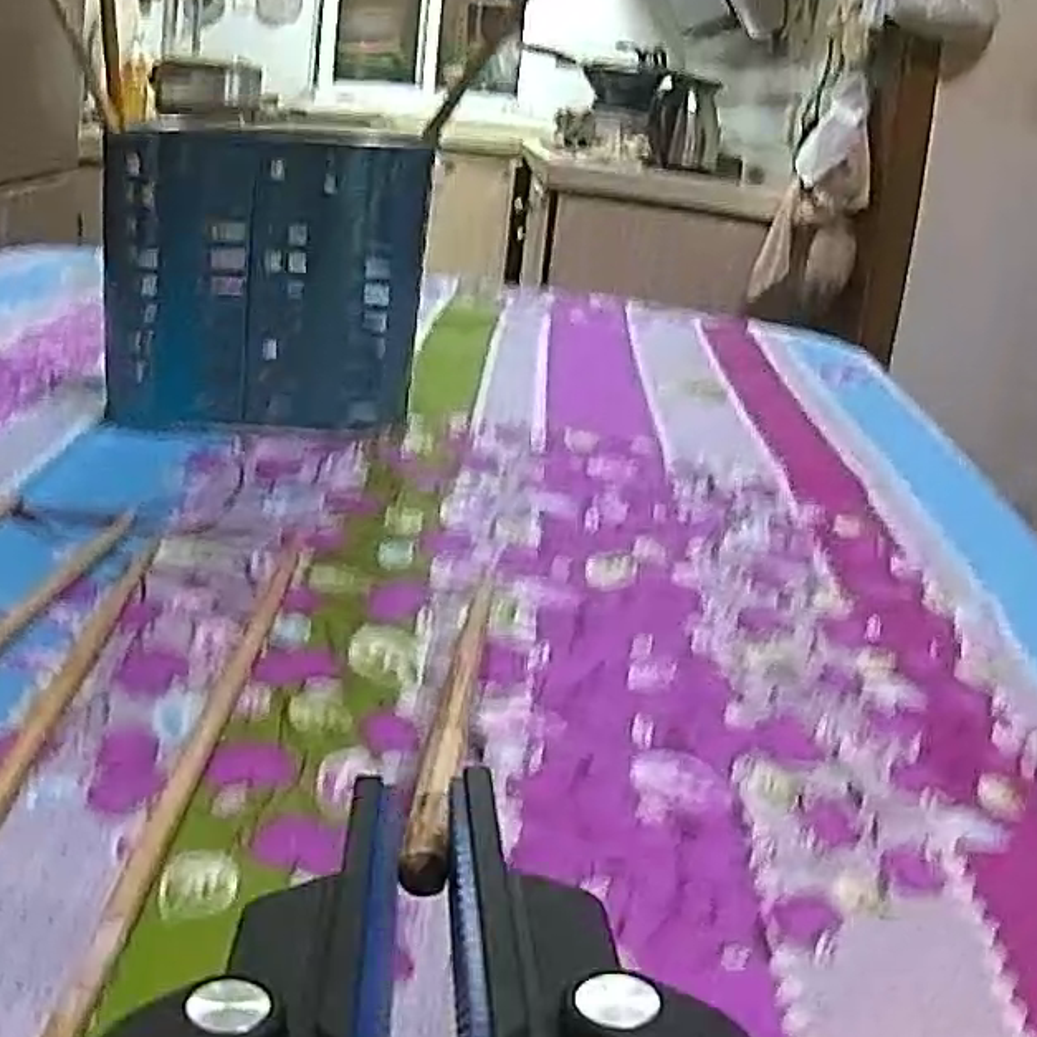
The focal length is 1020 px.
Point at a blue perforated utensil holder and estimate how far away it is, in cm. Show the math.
Position in the image: (265, 260)
Endpoints: (104, 273), (420, 279)
Size in the image = sqrt((420 - 104)^2 + (279 - 273)^2) = 316 px
True size ≈ 14.7 cm
Depth = focal length * true size / size in the image = 1020 * 14.7 / 316 = 47.4 cm
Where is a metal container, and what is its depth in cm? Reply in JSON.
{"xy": [182, 88], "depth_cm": 292.3}
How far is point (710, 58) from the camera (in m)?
2.641
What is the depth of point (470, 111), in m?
3.465
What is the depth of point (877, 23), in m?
1.368
